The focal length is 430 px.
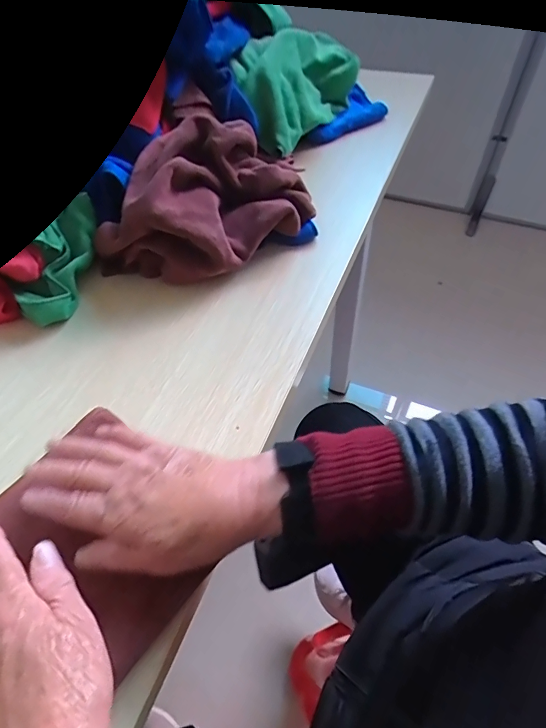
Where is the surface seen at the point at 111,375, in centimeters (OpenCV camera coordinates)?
(-16.3, 1.1, 43.2)

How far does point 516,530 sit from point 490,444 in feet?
0.19

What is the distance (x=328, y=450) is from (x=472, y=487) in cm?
8.6

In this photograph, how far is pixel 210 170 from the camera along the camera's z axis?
507 mm

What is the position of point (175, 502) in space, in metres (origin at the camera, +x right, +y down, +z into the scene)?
(-0.061, 0.087, 0.267)

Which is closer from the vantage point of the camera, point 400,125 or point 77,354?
point 77,354

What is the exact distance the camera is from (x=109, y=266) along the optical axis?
53.4 cm

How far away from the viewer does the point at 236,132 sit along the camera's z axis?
0.51m

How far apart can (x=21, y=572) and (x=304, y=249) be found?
43.6 cm

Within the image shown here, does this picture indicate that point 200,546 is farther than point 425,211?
No

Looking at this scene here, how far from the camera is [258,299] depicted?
0.49m

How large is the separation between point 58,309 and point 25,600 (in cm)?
32.0

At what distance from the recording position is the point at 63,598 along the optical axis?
248 millimetres

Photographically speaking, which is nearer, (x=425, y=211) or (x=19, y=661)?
(x=19, y=661)

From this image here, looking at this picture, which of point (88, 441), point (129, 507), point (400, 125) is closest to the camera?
point (129, 507)

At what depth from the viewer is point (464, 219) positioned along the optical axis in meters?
2.12

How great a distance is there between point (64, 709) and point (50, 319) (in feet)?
1.22

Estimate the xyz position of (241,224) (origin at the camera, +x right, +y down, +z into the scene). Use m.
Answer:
(-0.038, -0.166, 0.509)

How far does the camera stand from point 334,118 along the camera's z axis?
0.76 m

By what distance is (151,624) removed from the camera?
27.5 cm

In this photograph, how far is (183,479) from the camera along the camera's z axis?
279 millimetres

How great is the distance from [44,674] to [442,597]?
1.051ft

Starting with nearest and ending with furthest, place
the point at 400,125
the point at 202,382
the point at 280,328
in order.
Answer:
1. the point at 202,382
2. the point at 280,328
3. the point at 400,125
